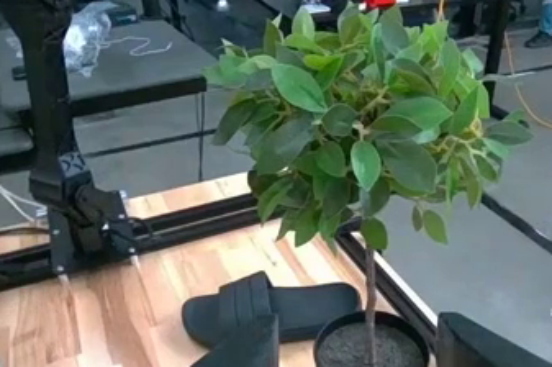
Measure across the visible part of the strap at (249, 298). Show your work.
Physical size ≈ 7.3 cm
Edges: (218, 311), (269, 291)
Size in the image = √((269 - 218)² + (311 - 291)²) = 55 px
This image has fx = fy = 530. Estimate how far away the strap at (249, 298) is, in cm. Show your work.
Distance from the camera = focal length × physical size / size in the image = 530 × 7.3 / 55 = 70.3 cm
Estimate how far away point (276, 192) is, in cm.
41.4
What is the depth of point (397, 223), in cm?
269.5
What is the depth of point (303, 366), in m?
0.689
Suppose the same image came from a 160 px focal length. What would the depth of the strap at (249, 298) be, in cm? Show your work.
Distance from the camera = focal length × physical size / size in the image = 160 × 7.3 / 55 = 21.2 cm
